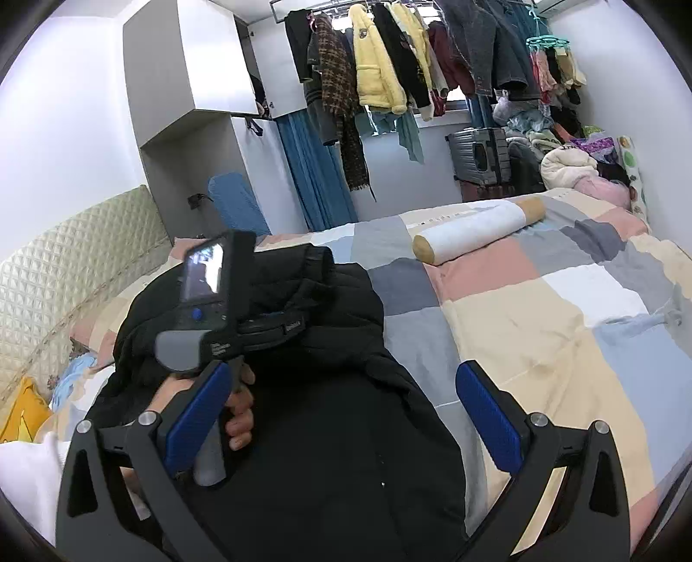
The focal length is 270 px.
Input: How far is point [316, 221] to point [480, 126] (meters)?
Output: 1.671
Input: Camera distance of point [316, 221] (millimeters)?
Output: 2308
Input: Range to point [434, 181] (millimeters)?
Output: 2153
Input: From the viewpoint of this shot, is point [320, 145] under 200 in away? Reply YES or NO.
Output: YES
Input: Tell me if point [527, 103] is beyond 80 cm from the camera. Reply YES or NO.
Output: YES
